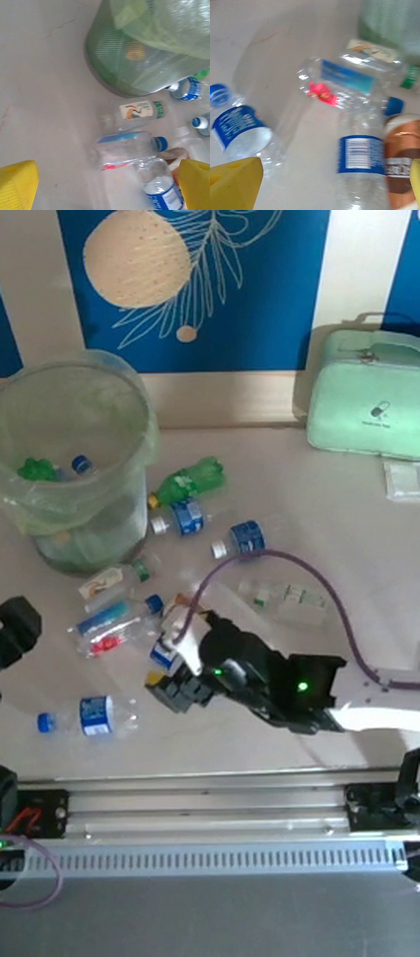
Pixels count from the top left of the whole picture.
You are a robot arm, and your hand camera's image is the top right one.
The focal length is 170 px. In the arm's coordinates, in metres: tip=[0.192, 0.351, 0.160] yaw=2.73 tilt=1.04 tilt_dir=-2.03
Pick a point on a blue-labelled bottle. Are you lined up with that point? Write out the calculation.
Blue-labelled bottle: at (359, 159)
Going straight down, the gripper lands at: (327, 193)
Gap right in the picture ≈ 0.032 m
Gap up in the picture ≈ 0.028 m
Picture right, in the arm's axes = (cos(yaw), sin(yaw)) = (cos(2.73), sin(2.73)) = (-0.916, 0.400)
Picture up, in the arm's axes = (-sin(yaw), cos(yaw)) = (-0.400, -0.916)
Move = gap right · picture right + gap up · picture up = 0.032 · (-0.916, 0.400) + 0.028 · (-0.400, -0.916) = (-0.041, -0.013) m
Goal = tip + move = (0.192, 0.351) + (-0.041, -0.013) = (0.151, 0.338) m
Length of the move = √((-0.041)² + (-0.013)²) = 0.043 m
Lined up (within 0.02 m)? 0.043 ≥ 0.02, so no
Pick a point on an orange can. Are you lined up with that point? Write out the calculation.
Orange can: at (408, 153)
Going straight down, the gripper lands at: (327, 193)
Gap right in the picture ≈ 0.087 m
Gap up in the picture ≈ 0.036 m
Picture right, in the arm's axes = (cos(yaw), sin(yaw)) = (cos(2.73), sin(2.73)) = (-0.916, 0.400)
Picture up, in the arm's axes = (-sin(yaw), cos(yaw)) = (-0.400, -0.916)
Move = gap right · picture right + gap up · picture up = 0.087 · (-0.916, 0.400) + 0.036 · (-0.400, -0.916) = (-0.094, 0.002) m
Goal = tip + move = (0.192, 0.351) + (-0.094, 0.002) = (0.098, 0.353) m
Length of the move = √((-0.094)² + 0.002²) = 0.094 m
Lined up (within 0.02 m)? 0.094 ≥ 0.02, so no
